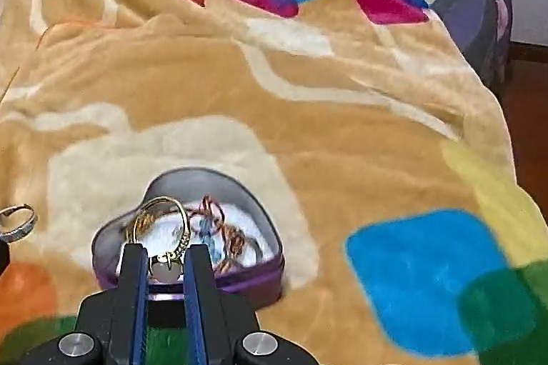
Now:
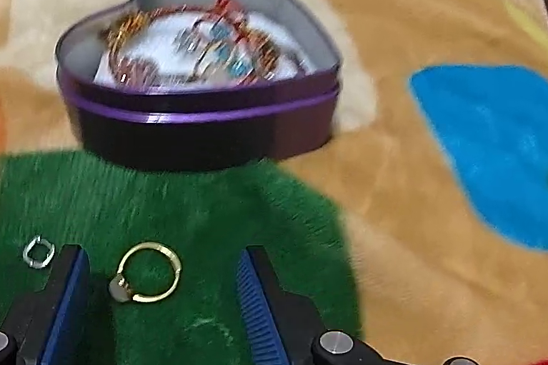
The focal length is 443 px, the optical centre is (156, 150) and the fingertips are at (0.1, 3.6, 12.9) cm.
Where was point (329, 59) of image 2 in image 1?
[277, 247]
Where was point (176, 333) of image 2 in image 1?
out of view
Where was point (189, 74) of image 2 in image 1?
[183, 259]
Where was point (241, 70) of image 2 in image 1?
[217, 256]
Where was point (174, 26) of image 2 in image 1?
[172, 220]
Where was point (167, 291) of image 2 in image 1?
out of view
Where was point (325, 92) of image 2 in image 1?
[275, 269]
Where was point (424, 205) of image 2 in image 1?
[347, 336]
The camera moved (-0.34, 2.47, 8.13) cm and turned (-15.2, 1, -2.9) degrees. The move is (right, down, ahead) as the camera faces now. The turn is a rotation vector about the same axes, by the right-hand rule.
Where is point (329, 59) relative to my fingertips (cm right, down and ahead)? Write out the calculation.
Match in image 1: (277, 247)
Lens distortion: too large to triangulate
Depth ≈ 13.8 cm
Right of the camera ≈ 5.8 cm
Down from the camera ≈ -3.1 cm
From the fingertips = (right, down, depth) − fingertips = (5.8, -3.1, 13.8) − (0.1, 3.6, 12.9) = (5.7, -6.7, 0.9) cm
Between the fingers? no
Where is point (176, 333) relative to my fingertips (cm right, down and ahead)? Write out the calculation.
Match in image 1: out of view, so can't triangulate
Depth ≈ 11.7 cm
Right of the camera ≈ 0.6 cm
Down from the camera ≈ 5.2 cm
From the fingertips = (right, down, depth) − fingertips = (0.6, 5.2, 11.7) − (0.1, 3.6, 12.9) = (0.5, 1.6, -1.2) cm
Between the fingers? maybe
